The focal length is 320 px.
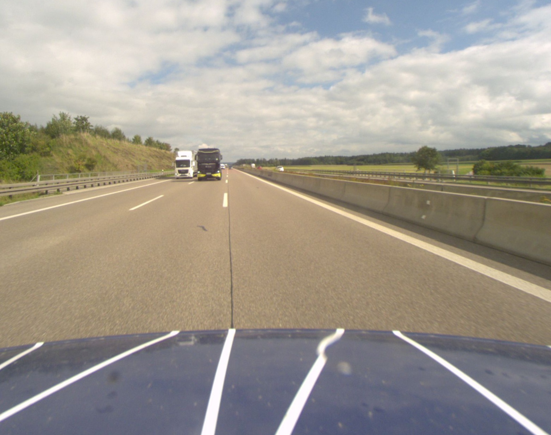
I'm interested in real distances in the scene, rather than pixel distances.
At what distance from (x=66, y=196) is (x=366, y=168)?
4909cm

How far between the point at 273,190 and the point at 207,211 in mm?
8810

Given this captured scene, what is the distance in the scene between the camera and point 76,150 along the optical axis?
45511 mm

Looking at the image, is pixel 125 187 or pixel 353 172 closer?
pixel 125 187

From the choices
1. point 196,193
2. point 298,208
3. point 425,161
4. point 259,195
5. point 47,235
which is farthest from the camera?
point 425,161

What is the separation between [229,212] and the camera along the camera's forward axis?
11.5m

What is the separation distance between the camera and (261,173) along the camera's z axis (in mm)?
44492

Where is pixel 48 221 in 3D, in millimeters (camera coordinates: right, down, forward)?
(-7591, 172, 9945)

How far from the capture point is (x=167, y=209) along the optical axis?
12.3 meters

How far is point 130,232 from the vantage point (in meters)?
8.12

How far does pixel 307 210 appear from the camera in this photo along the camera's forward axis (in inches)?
457

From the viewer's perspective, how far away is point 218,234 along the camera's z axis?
787cm

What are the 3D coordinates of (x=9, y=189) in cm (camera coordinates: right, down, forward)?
(-1345, -131, 1456)

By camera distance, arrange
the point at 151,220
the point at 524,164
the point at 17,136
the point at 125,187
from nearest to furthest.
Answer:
the point at 151,220 < the point at 125,187 < the point at 17,136 < the point at 524,164

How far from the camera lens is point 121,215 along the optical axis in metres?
11.1

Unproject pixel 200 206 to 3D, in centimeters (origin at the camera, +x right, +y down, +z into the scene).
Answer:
(-321, -48, 1331)

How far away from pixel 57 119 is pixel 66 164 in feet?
46.2

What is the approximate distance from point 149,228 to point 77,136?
49.4 metres

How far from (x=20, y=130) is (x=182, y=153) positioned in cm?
2370

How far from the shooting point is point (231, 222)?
9.50 metres

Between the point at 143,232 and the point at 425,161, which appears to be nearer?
the point at 143,232

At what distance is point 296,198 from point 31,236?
10648mm

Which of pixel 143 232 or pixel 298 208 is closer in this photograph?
pixel 143 232
